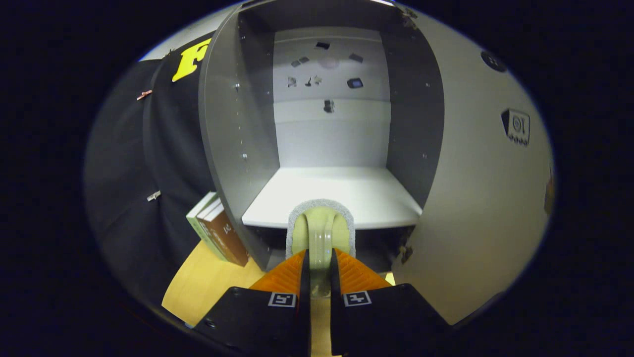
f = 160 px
Q1. When you look at this photo, can you tell me which of the two, the point at (x=407, y=75) or the light wooden worktop at pixel (x=208, y=282), is positioned farther away from the camera that took it?
A1. light wooden worktop at pixel (x=208, y=282)

Q2. Is the point at (x=292, y=157) further back in the scene than the point at (x=321, y=188)? Return a boolean.
A2. True

Q3. is the point at (x=377, y=265) further away than 30 centimeters from cam
Return a boolean.
A3. True

Q4. The point at (x=426, y=243) or the point at (x=249, y=292): which one is farther away from the camera?
A4. point at (x=426, y=243)

